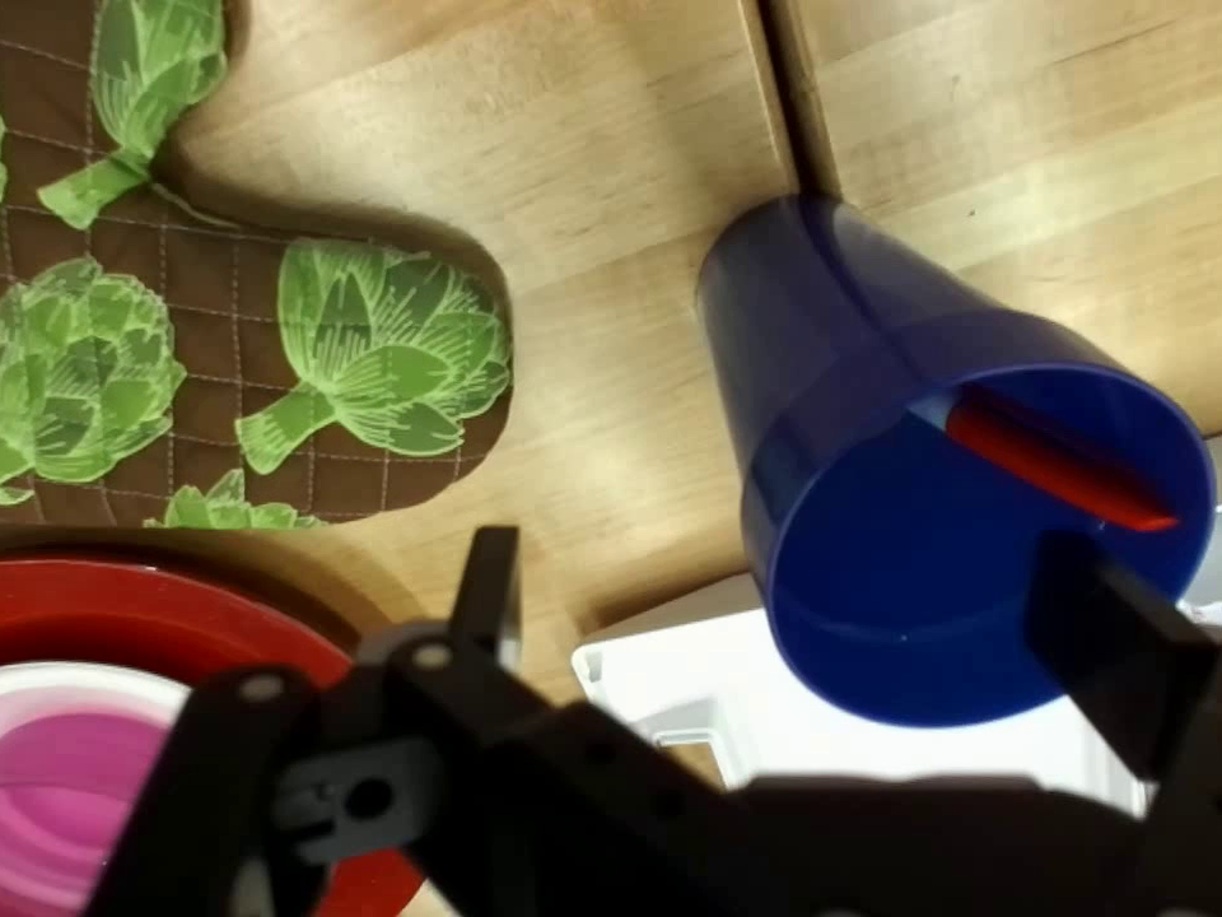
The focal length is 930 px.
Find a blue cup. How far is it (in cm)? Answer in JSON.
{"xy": [891, 526], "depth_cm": 24.5}
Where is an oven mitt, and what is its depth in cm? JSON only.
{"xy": [88, 358], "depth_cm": 27.4}
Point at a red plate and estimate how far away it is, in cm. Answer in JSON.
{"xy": [21, 609], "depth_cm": 33.3}
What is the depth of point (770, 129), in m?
0.284
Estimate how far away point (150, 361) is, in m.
0.273
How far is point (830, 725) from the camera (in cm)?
40.7
